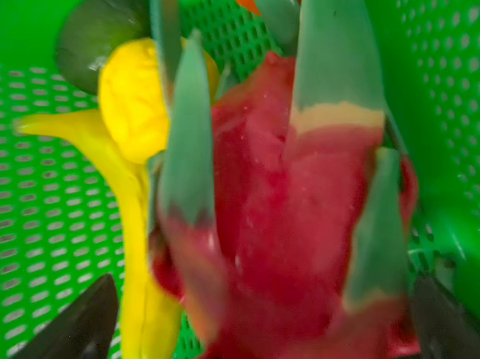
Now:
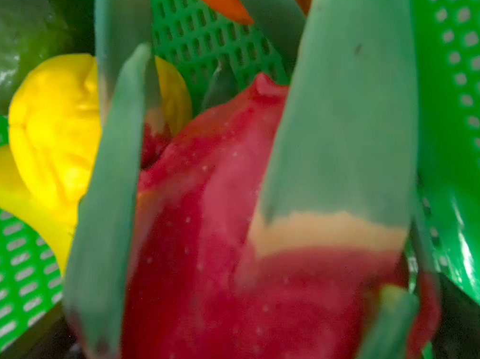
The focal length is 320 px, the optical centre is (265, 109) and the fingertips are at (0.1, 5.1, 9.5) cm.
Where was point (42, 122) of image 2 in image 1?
[121, 76]
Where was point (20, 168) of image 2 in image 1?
[104, 111]
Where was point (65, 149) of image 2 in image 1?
[134, 93]
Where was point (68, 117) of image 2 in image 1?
[137, 70]
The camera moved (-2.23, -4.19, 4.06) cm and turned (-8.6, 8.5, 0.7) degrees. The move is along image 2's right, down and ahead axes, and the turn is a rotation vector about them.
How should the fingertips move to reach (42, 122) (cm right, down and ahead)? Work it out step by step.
Match in image 1: (121, 76)
Lens distortion: small
Without the rotation = (121, 76) rotated by (8.6, -8.5, -0.7) degrees = (53, 23)
Parallax in y = 23 - 122 = -99 px
Pixels from centre = 23 - 109 = -86 px
Depth = (focal length × move down - pixels from centre × move ahead) / parallax = (320 × (-4.19) - (-86) × 4.06) / (-99) = (-1340.8 - (-349.16)) / (-99) = -991.64 / (-99) = 10.0 cm
Right of the camera = (x - centre x) × depth / focal length = (42 - 265) × 10.0 / 320 = -7.0 cm
Down from the camera = (y - centre y) × depth / focal length = (122 - 109) × 10.0 / 320 = 0.4 cm
Offset = (right, down, depth) - fingertips = (-7.0, 0.4, 10.0) - (0.1, 5.1, 9.5) = (-7.1, -4.7, 0.5) cm
Between the fingers? no
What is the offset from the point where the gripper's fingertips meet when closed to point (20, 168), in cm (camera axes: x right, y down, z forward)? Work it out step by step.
Match in image 1: (104, 111)
Lens distortion: small
Without the rotation = (104, 111) rotated by (8.6, -8.5, -0.7) degrees = (37, 63)
Parallax in y = 63 - 168 = -105 px
Pixels from centre = 63 - 109 = -46 px
Depth = (focal length × move down - pixels from centre × move ahead) / parallax = (320 × (-4.19) - (-46) × 4.06) / (-105) = (-1340.8 - (-186.76)) / (-105) = -1154.04 / (-105) = 11.0 cm
Right of the camera ≈ -8.5 cm
Down from the camera ≈ 1.9 cm
Offset = (right, down, depth) - fingertips = (-8.5, 1.9, 11.0) - (0.1, 5.1, 9.5) = (-8.6, -3.2, 1.5) cm
Between the fingers? no
